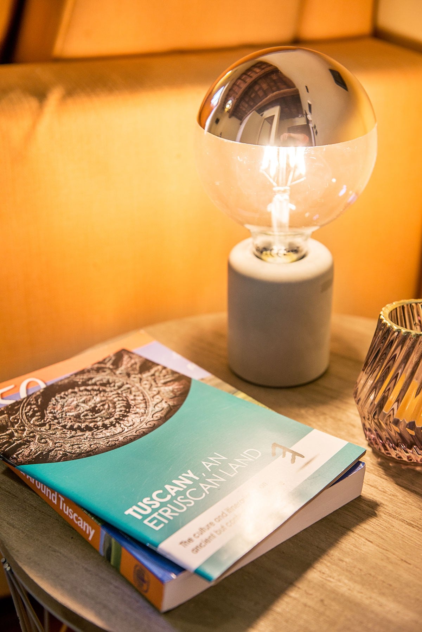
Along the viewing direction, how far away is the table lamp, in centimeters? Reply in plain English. That's 64.6 centimetres.
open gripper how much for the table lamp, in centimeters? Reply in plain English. Looks like 10.0 centimetres.
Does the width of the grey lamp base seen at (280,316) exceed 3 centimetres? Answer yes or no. Yes.
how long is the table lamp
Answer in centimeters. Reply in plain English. close to 23.1 centimetres
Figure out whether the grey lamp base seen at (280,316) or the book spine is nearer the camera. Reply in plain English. The book spine.
